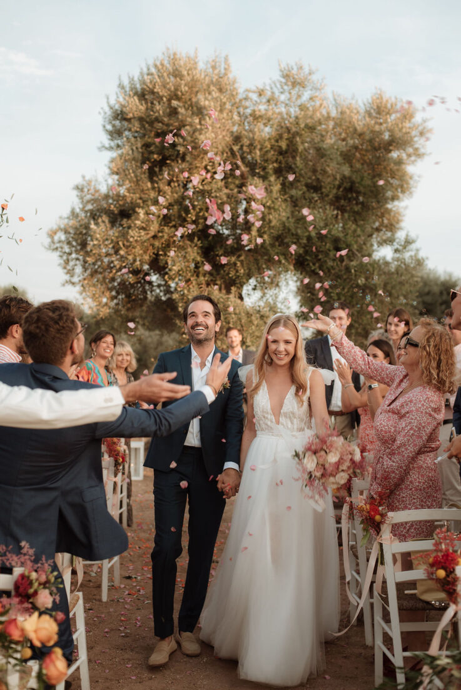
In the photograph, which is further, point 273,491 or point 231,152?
point 231,152

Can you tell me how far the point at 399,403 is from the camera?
3844mm

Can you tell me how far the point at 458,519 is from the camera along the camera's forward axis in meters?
3.14

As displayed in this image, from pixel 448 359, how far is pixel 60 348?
2.41m

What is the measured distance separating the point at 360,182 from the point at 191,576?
465 inches

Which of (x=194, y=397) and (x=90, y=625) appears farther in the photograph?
(x=90, y=625)

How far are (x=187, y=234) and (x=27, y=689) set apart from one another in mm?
12234

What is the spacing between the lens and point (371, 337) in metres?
6.53

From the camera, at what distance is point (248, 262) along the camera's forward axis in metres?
13.8

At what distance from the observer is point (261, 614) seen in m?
3.60

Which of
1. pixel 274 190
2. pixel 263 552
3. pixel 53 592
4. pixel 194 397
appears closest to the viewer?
pixel 53 592

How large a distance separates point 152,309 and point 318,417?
11817 millimetres

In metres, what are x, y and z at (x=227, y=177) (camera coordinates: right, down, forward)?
(-0.06, -3.82, 13.55)

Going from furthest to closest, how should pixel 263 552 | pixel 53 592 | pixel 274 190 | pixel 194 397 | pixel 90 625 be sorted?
pixel 274 190
pixel 90 625
pixel 263 552
pixel 194 397
pixel 53 592

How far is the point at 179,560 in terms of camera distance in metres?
6.65

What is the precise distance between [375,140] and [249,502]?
12.3m

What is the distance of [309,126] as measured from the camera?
13.9 metres

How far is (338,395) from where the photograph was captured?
6.61 metres

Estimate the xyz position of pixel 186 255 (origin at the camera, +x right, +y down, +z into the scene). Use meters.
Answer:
(-0.99, -2.02, 13.41)

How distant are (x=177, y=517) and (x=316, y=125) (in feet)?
39.4

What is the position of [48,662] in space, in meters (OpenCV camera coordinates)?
(-0.57, 0.99, 1.86)

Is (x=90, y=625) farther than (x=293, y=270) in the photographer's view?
No

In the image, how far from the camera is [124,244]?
1345cm
